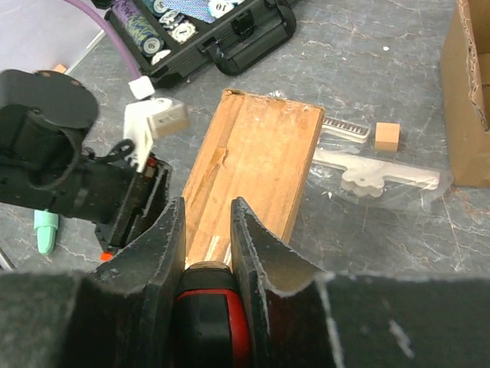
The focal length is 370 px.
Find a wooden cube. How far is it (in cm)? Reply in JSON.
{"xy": [387, 135], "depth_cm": 42.1}
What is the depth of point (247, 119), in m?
0.270
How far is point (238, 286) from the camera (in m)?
0.101
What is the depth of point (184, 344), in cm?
8.3
